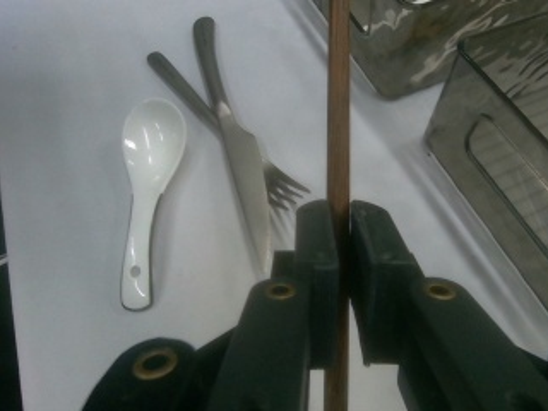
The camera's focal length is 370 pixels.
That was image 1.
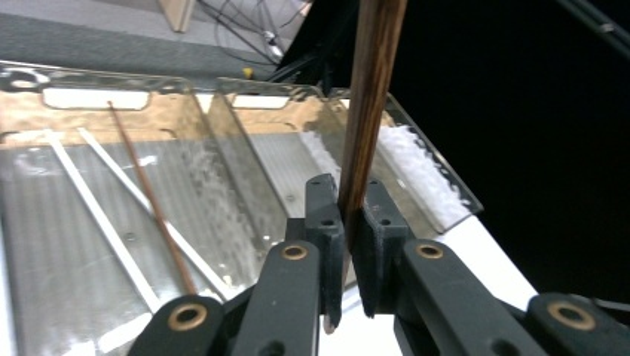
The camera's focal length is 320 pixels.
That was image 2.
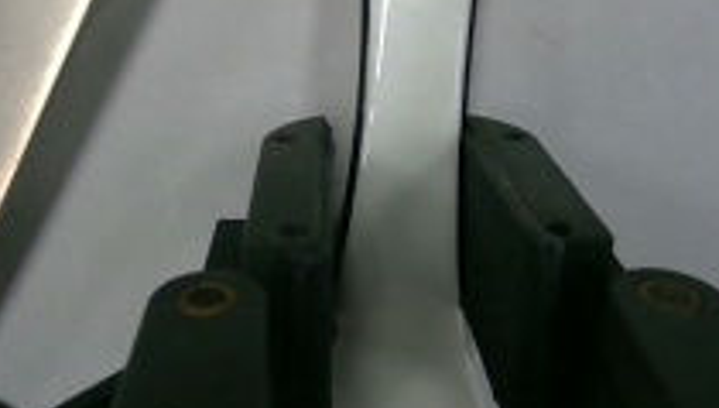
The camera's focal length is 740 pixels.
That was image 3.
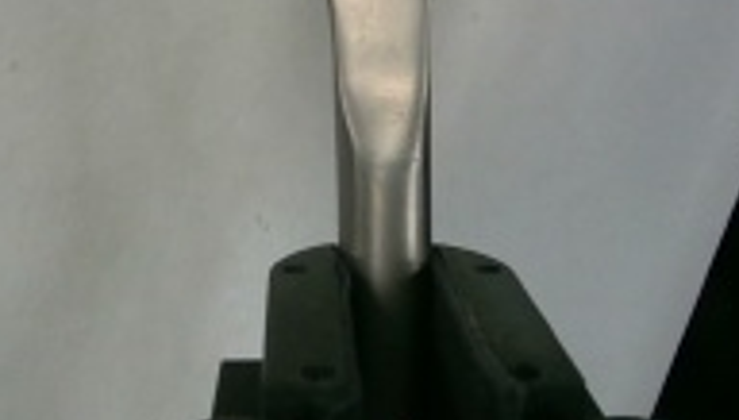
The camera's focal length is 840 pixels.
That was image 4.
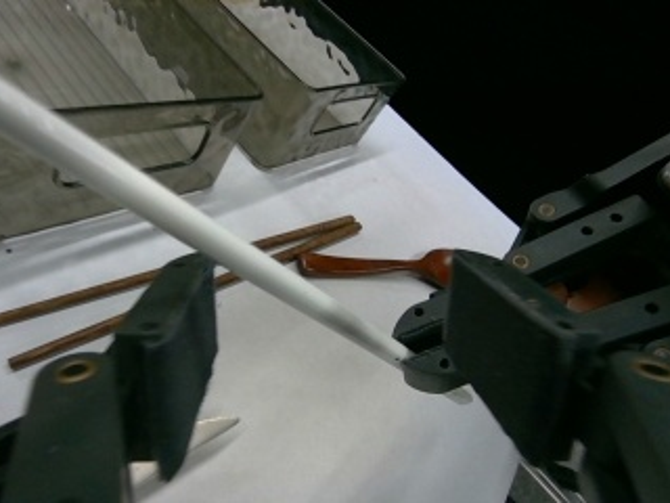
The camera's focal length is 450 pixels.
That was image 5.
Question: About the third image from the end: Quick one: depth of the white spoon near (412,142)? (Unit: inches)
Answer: 3.6 inches

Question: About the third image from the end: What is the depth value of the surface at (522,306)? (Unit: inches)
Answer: 3.0 inches

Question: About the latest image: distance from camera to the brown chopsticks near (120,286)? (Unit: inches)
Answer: 8.5 inches

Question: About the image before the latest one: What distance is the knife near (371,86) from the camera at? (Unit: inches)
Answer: 3.6 inches

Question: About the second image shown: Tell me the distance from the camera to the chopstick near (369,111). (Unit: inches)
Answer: 2.7 inches

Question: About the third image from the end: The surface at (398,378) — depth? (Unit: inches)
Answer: 3.6 inches

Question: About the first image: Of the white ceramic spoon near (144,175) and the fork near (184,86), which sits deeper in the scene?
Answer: the fork

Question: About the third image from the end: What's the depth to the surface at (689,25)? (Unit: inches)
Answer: 4.4 inches

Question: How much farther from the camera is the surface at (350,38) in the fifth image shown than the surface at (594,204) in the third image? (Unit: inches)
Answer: 12.4 inches

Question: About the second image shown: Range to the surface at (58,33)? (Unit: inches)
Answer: 48.4 inches

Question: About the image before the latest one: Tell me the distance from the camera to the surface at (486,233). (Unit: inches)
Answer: 6.6 inches

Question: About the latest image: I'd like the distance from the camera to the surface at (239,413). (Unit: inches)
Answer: 8.4 inches

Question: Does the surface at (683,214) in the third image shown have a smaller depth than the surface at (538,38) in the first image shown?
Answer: yep

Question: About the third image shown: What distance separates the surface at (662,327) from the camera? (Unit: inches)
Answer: 2.6 inches

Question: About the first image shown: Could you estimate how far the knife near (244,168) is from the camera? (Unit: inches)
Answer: 9.3 inches

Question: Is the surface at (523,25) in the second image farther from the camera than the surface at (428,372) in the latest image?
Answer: yep

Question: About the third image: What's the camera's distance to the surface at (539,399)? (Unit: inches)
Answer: 3.0 inches

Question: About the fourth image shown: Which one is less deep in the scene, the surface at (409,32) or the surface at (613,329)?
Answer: the surface at (409,32)

